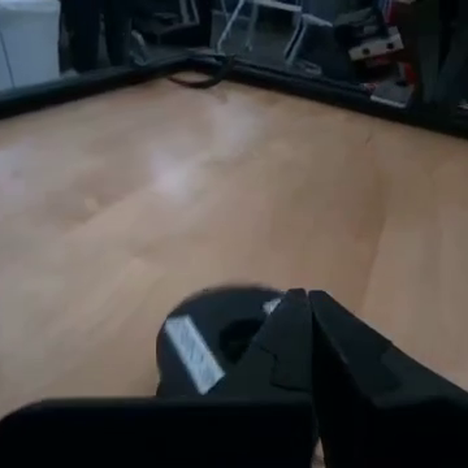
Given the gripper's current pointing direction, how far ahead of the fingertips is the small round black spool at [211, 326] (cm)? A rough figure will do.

4

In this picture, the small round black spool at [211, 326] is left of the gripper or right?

left

